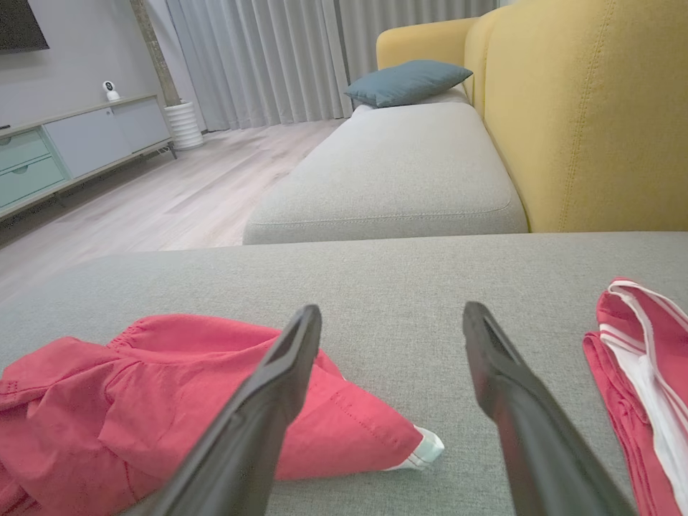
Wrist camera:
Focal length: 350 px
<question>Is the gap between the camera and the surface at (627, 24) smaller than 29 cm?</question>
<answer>no</answer>
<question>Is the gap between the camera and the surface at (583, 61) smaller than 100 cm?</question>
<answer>yes</answer>
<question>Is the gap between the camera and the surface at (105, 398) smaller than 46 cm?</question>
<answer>yes</answer>
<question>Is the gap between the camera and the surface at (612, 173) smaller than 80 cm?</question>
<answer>yes</answer>
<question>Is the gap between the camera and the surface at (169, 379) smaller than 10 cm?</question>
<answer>no</answer>
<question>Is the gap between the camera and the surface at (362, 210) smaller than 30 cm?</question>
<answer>no</answer>
